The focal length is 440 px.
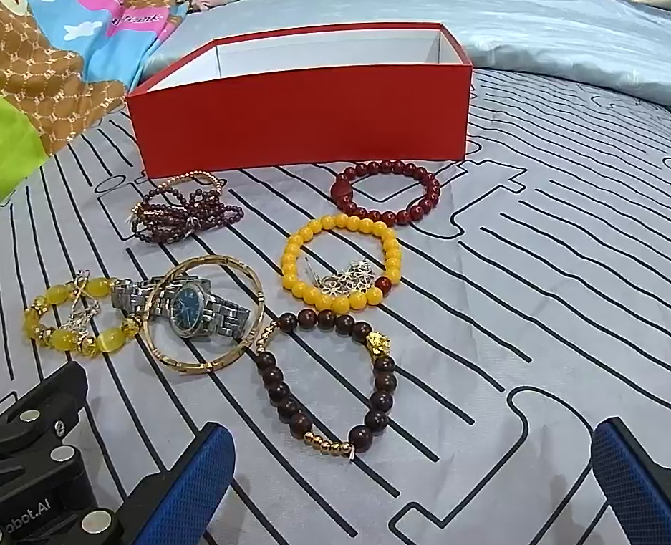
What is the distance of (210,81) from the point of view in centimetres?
25.1

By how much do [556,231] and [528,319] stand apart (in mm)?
69

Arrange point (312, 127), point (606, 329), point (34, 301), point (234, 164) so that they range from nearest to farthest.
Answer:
point (606, 329), point (34, 301), point (312, 127), point (234, 164)

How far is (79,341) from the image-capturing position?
0.18 m

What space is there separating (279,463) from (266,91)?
0.687 feet

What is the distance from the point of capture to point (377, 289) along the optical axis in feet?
0.61

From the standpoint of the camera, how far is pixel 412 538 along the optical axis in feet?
0.37

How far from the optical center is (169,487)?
82 millimetres

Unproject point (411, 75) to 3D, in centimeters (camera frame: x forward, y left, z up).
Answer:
(24.0, -4.0, 11.6)

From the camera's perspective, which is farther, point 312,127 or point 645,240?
point 312,127

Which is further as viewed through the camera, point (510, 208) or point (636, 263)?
point (510, 208)

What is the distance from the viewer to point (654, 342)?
0.493 ft

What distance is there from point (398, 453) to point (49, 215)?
1.010ft

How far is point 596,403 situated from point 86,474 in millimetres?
167

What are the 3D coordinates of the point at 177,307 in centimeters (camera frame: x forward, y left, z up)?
(19.0, 7.1, -1.5)

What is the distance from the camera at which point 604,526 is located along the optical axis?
0.333 feet

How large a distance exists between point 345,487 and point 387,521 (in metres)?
0.02

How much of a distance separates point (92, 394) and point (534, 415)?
0.580 feet

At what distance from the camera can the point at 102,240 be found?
0.829 ft

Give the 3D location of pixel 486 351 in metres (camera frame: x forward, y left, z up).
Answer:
(0.162, -0.058, -0.030)

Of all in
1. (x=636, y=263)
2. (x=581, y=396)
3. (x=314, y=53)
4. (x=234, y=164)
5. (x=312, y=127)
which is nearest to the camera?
(x=581, y=396)

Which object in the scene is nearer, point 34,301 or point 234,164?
point 34,301

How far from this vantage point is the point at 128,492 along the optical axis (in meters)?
0.13
